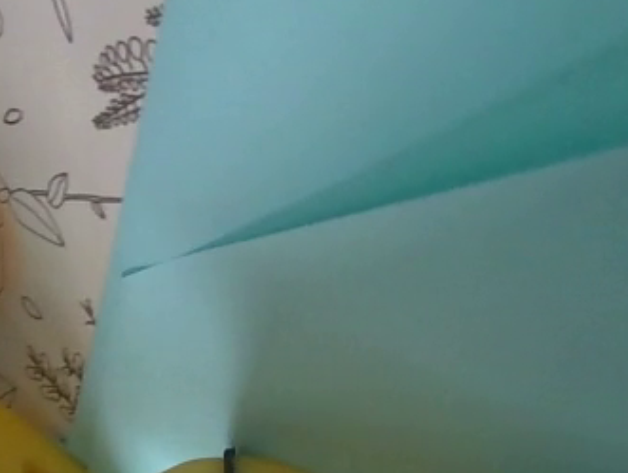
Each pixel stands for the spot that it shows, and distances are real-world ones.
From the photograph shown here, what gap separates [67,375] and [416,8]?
7.7cm

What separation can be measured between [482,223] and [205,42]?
3.4cm

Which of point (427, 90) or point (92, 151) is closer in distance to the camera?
point (427, 90)

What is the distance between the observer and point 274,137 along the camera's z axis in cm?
7.6

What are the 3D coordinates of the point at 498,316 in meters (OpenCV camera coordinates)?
(0.016, 0.007, 0.067)

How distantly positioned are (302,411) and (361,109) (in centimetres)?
3.4

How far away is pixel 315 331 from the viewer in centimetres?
7.9

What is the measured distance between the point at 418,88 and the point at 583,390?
29 millimetres

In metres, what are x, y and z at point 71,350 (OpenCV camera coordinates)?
(-0.036, 0.017, 0.108)

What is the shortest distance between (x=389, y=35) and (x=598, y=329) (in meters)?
0.030

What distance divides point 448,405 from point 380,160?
0.024 metres

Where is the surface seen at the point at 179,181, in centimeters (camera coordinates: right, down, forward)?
(-1.6, -0.6, 8.5)

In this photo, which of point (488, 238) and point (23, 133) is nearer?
point (488, 238)

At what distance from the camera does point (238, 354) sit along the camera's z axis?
0.283 feet

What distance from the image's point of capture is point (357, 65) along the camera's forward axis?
0.224ft

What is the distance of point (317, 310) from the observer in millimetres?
78

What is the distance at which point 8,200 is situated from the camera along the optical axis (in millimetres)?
105

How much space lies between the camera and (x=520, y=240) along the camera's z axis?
0.212 ft

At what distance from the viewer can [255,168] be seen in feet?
0.256

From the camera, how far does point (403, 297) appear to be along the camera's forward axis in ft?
0.236

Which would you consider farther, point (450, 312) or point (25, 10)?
point (25, 10)
